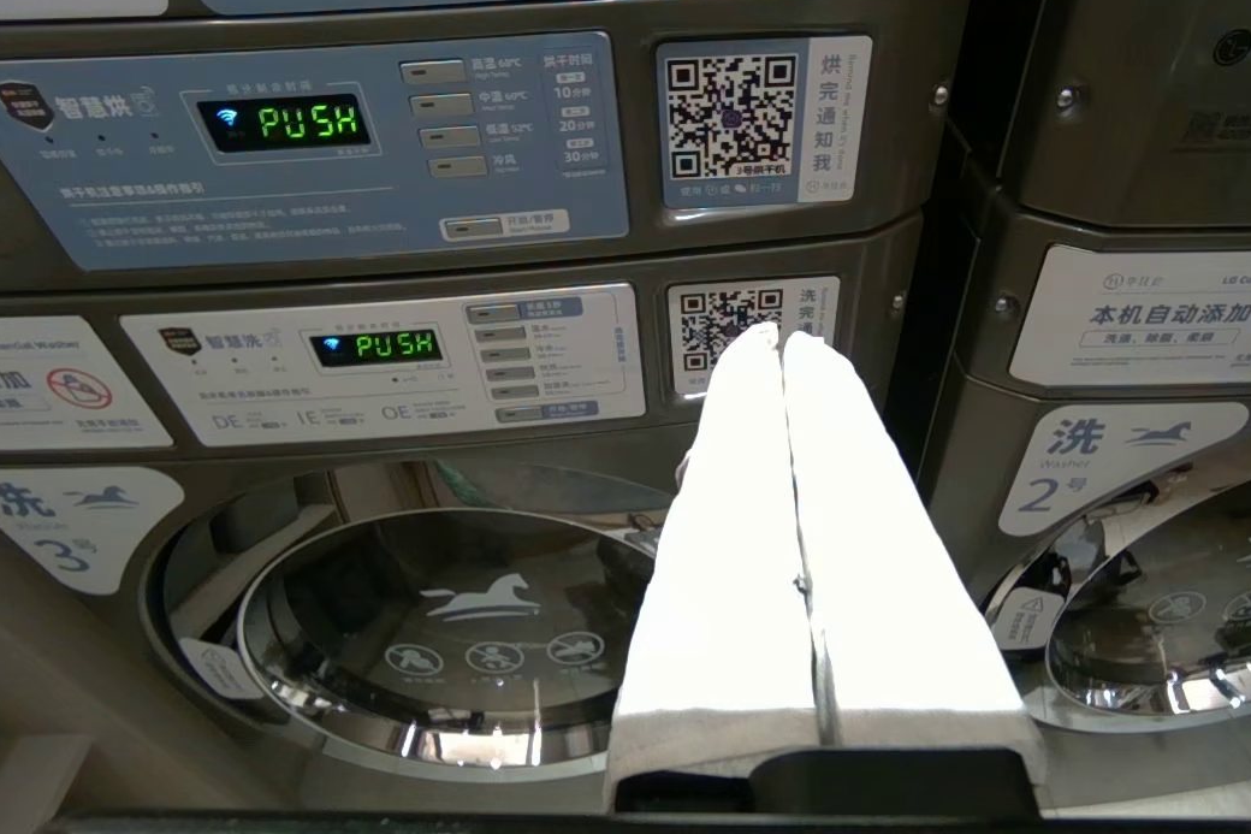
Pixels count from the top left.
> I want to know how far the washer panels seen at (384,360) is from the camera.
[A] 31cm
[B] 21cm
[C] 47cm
[C]
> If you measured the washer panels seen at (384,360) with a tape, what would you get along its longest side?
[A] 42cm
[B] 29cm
[B]
